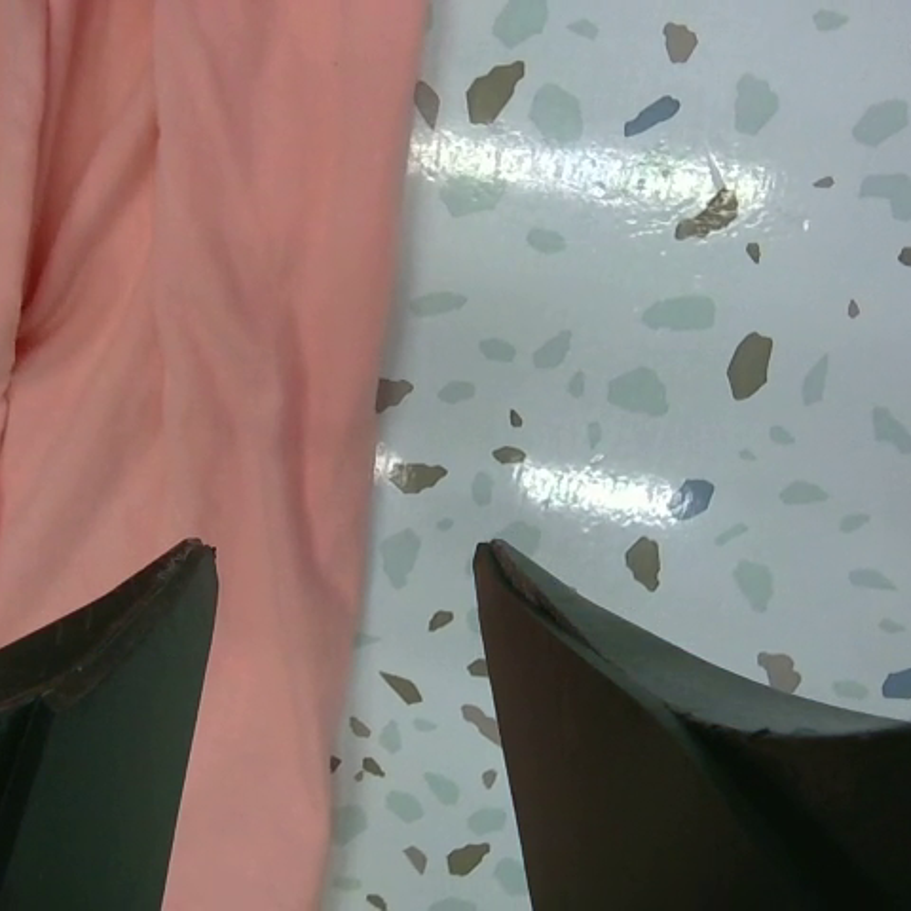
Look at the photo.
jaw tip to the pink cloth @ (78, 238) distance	15.8 cm
